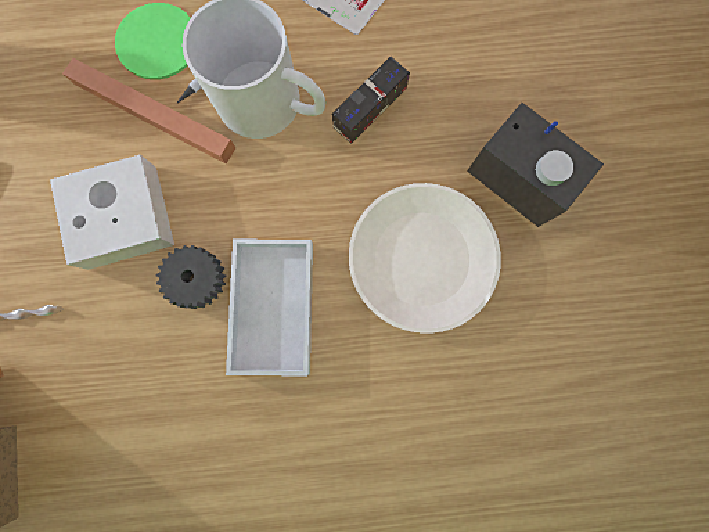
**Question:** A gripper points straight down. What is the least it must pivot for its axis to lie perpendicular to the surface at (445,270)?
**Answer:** approx. 0°

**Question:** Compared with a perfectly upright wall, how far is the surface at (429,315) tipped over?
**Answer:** approx. 60°

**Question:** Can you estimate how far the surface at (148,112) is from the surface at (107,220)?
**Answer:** approx. 11.4 cm

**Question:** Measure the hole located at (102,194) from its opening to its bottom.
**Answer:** approx. 2.0 cm

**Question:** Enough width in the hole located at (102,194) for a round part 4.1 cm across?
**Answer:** nope

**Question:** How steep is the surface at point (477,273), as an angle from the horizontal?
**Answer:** approx. 29°

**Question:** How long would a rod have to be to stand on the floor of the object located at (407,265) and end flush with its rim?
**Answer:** approx. 1.3 cm

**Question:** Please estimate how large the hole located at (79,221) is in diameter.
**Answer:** approx. 1.2 cm

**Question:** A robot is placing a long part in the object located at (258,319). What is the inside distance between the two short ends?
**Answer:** approx. 11.5 cm

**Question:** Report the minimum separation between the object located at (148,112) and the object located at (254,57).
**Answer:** approx. 1.4 cm

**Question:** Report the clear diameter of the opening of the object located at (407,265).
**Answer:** approx. 13.4 cm

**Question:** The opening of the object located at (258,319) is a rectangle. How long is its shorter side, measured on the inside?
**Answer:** approx. 6.4 cm

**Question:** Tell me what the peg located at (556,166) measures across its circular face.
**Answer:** approx. 2.8 cm

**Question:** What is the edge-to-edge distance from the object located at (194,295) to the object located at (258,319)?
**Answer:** approx. 1.0 cm

